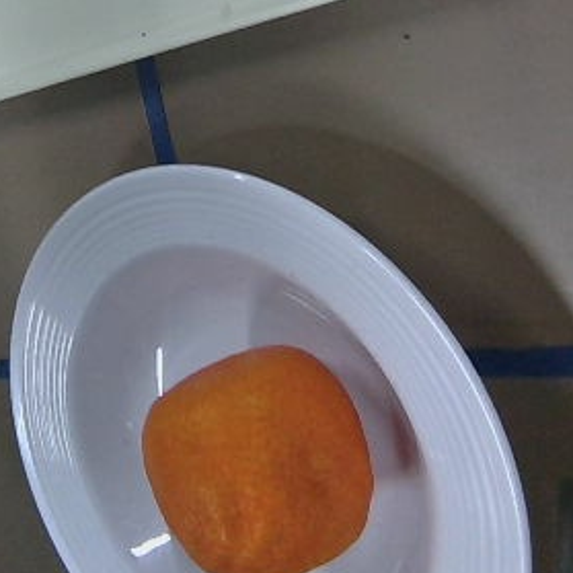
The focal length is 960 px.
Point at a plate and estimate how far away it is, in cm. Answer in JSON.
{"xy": [181, 265], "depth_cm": 34.4}
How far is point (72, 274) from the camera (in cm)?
37.2
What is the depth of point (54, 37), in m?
0.40
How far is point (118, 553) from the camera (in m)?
0.39
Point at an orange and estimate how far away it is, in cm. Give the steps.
Pixel: (255, 444)
Edge pixels: (210, 365), (311, 567)
Size in the image = sqrt((311 - 210)^2 + (567 - 365)^2) = 226 px
True size: about 6.8 cm
Depth = focal length * true size / size in the image = 960 * 6.8 / 226 = 28.9 cm
